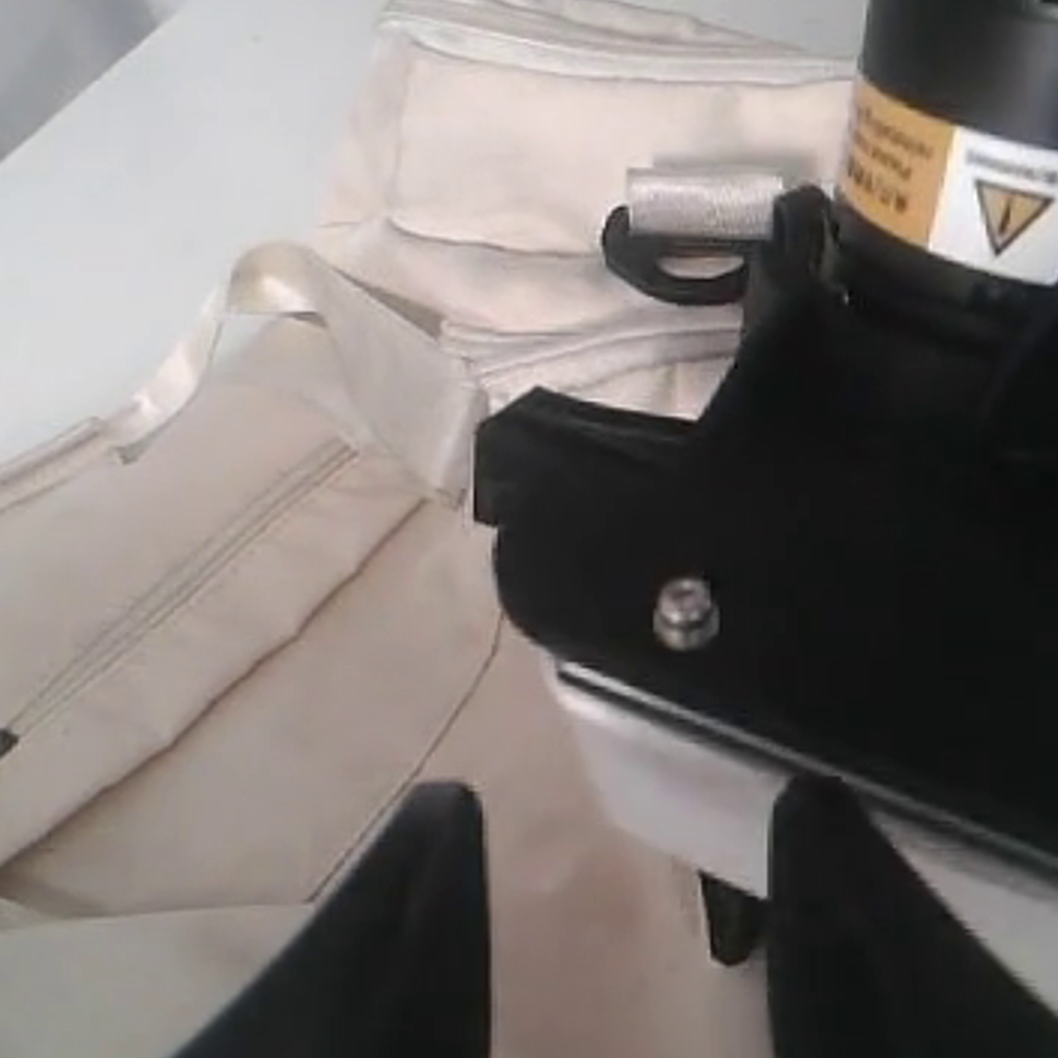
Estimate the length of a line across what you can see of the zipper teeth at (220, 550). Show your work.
Physical size ≈ 14.4 cm
Edges: (13, 729), (343, 445)
Apparent size = √((343 − 13)² + (729 − 445)²) = 435 px
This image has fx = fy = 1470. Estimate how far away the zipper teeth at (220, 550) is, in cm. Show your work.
Distance from the camera = focal length × physical size / apparent size = 1470 × 14.4 / 435 = 48.7 cm
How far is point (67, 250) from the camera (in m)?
0.724
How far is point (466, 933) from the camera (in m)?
0.103
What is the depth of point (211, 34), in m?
0.881
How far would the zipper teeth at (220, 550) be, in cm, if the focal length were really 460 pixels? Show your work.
Distance from the camera = focal length × physical size / apparent size = 460 × 14.4 / 435 = 15.2 cm
